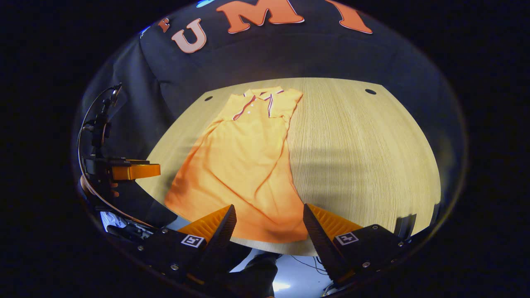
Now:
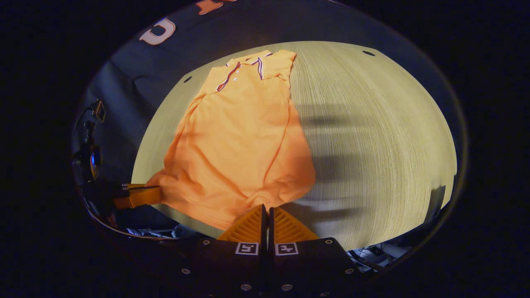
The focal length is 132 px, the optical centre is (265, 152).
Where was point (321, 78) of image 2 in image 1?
[315, 122]
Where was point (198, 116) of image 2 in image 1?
[215, 138]
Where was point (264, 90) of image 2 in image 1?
[268, 127]
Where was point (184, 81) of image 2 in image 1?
[204, 99]
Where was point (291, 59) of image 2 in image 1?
[296, 101]
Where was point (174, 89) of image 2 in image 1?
[195, 104]
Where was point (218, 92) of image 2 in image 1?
[233, 120]
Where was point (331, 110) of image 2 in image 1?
[314, 151]
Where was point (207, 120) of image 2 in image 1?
[221, 144]
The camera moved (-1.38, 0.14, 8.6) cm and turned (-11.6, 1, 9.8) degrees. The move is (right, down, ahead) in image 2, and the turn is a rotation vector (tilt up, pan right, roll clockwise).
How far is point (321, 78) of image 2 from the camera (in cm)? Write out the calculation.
Same point in image 1: (315, 122)
Lens distortion: too large to triangulate
Estimated depth ≈ 22.8 cm
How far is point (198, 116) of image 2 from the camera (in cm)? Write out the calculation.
Same point in image 1: (215, 138)
Lens distortion: too large to triangulate
Estimated depth ≈ 27.1 cm
